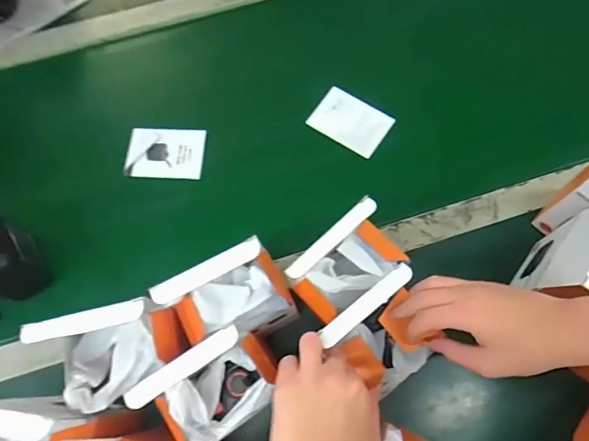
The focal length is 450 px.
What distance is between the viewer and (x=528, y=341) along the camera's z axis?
324 millimetres

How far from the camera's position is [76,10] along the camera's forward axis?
2.293 ft

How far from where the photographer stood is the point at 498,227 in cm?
55.3

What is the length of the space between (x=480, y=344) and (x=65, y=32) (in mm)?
705

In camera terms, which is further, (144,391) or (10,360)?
(10,360)

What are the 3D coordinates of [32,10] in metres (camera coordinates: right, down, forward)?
(-0.388, -0.313, 0.704)

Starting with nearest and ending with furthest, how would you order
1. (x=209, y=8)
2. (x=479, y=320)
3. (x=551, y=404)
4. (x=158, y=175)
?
(x=479, y=320) < (x=551, y=404) < (x=158, y=175) < (x=209, y=8)

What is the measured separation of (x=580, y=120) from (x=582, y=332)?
862mm

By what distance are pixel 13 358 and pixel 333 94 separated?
50.5cm

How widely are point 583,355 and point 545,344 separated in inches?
0.97

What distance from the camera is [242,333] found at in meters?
0.417

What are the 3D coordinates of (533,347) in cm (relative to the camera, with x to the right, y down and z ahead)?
(17.7, 9.4, 32.2)

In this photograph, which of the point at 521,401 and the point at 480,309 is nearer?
the point at 480,309

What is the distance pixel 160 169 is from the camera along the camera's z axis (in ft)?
2.005

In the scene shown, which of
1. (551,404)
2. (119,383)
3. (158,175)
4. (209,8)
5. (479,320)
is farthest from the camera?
(209,8)

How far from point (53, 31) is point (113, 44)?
0.090 meters

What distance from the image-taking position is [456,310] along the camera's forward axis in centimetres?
34.8

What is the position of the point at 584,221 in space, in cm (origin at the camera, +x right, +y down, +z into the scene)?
(27.6, 0.1, 41.1)

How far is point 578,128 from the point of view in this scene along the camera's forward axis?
3.231ft

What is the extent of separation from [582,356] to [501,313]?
0.059 metres

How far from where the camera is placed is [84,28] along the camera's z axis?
693mm

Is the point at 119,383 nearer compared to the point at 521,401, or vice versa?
the point at 119,383

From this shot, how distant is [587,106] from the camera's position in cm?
96.4
